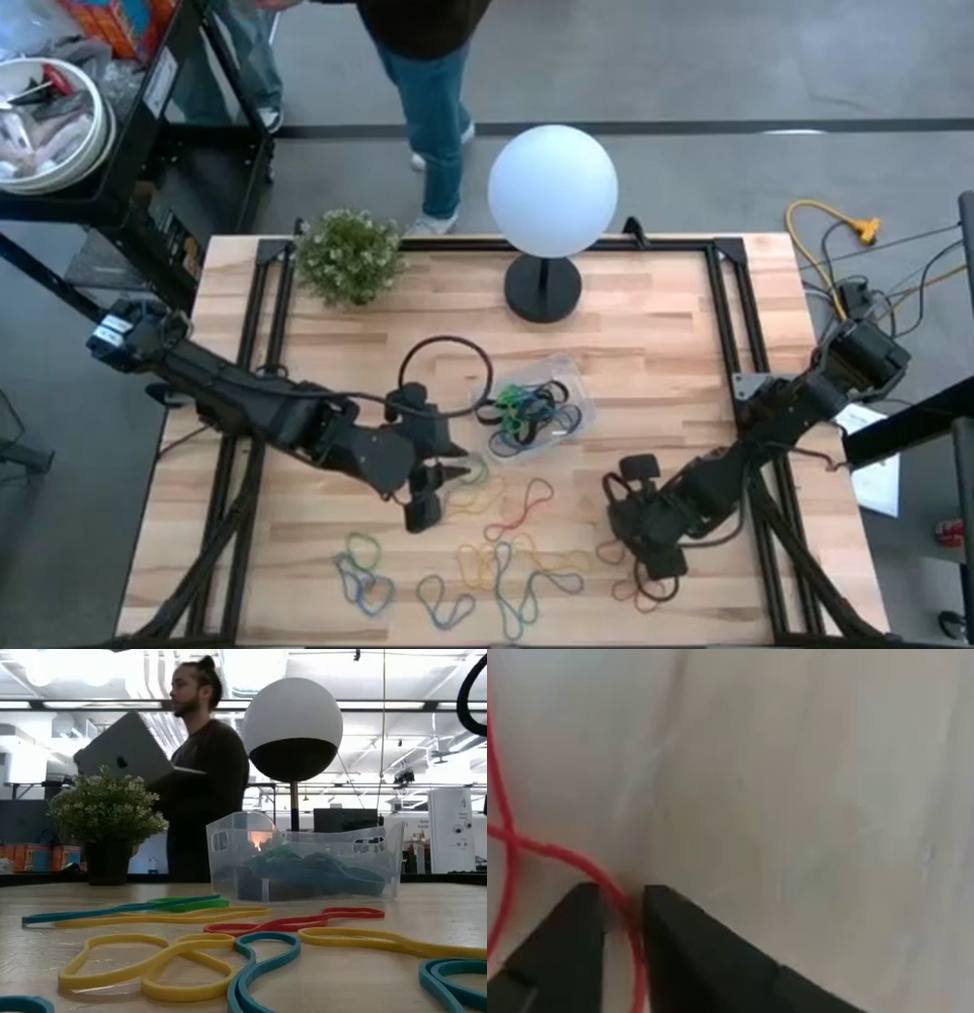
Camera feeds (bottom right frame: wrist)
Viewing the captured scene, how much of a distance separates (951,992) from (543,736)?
7.5 centimetres

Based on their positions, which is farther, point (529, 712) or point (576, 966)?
point (529, 712)

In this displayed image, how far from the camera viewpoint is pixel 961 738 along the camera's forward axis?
111mm

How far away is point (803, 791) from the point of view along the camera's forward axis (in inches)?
4.18

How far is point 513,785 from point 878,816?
57mm

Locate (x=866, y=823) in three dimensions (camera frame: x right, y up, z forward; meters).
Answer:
(0.020, 0.001, 0.109)

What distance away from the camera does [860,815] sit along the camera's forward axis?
109 mm

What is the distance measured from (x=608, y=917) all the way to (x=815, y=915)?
32 millimetres

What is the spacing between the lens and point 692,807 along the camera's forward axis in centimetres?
10.2

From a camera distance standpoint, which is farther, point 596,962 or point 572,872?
point 572,872

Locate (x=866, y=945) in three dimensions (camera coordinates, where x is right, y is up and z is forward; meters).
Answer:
(0.020, -0.018, 0.107)

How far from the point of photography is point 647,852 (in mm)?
101

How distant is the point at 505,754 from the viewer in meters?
0.094

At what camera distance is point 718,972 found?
0.077 m

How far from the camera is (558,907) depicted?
9.2cm

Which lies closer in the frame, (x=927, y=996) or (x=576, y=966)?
(x=576, y=966)

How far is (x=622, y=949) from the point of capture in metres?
0.103

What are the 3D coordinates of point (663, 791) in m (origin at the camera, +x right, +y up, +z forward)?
(-0.011, 0.006, 0.101)

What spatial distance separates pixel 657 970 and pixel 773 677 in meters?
0.048
